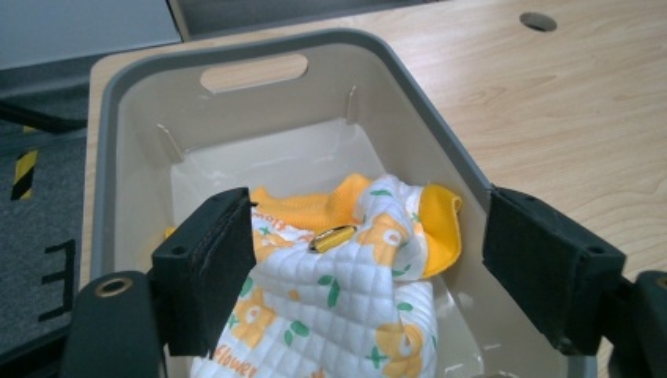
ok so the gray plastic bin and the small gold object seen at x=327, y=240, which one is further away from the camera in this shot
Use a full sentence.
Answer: From the camera's viewpoint, the farther of the gray plastic bin and the small gold object seen at x=327, y=240 is the gray plastic bin.
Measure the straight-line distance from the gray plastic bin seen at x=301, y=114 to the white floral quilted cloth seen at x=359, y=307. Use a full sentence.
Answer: Taking depth into account, the gray plastic bin seen at x=301, y=114 and the white floral quilted cloth seen at x=359, y=307 are 8.2 inches apart.
